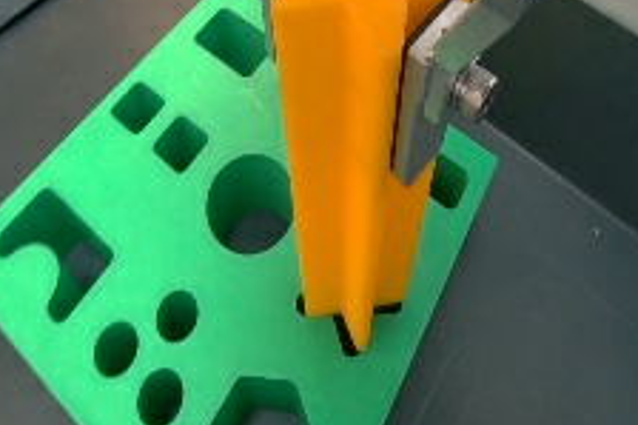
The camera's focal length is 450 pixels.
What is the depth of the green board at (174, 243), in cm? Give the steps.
True span ≈ 22.5 cm
Opposite edges: (50, 161), (394, 389)
Span in pixels = sqrt((394 - 50)^2 + (389 - 161)^2) = 413 px
Depth = focal length * true span / span in pixels = 450 * 22.5 / 413 = 24.5 cm
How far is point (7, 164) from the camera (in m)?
0.327
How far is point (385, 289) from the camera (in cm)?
20.0
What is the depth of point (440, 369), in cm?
27.3
